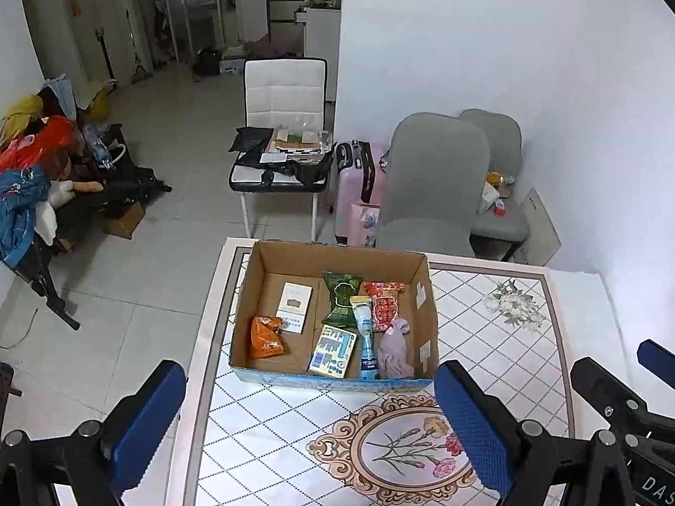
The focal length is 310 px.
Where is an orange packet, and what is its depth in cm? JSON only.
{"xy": [265, 336], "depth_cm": 54.9}
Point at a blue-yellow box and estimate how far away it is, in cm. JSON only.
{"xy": [332, 351], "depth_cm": 54.0}
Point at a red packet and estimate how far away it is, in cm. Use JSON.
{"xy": [384, 305], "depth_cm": 60.7}
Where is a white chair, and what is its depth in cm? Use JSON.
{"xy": [285, 92], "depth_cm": 135.9}
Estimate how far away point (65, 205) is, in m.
1.237
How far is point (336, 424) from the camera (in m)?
0.513
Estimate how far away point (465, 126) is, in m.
0.886
